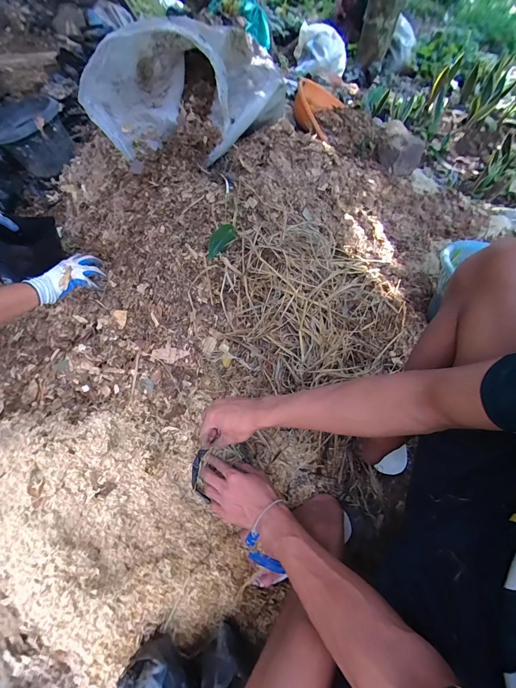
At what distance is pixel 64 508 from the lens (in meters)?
0.50

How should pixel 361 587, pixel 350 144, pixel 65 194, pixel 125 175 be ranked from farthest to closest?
pixel 350 144
pixel 65 194
pixel 125 175
pixel 361 587

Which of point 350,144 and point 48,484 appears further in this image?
point 350,144

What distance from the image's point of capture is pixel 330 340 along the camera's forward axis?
64.6 cm

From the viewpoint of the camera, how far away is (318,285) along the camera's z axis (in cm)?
69.8

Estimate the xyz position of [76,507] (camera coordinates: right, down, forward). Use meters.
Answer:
(-0.307, 0.278, 0.516)

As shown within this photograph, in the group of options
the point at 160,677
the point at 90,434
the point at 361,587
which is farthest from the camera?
the point at 90,434

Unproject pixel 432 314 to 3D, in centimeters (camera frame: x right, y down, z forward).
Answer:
(47.3, -7.8, 82.3)

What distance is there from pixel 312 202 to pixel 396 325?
1.289 feet

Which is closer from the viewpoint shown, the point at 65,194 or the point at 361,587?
the point at 361,587

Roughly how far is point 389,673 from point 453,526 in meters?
0.20

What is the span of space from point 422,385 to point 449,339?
0.09 metres

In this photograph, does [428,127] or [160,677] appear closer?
[160,677]

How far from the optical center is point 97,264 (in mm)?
730

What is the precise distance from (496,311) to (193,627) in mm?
668

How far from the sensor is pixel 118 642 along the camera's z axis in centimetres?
44.1

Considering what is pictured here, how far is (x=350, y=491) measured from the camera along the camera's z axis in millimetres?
635

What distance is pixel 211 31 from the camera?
0.87 m

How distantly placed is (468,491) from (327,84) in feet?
6.43

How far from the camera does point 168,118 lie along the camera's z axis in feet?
2.67

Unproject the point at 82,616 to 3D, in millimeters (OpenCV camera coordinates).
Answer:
(-241, 374, 419)

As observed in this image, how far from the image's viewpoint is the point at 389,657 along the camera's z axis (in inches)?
11.58

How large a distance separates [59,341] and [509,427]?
797mm
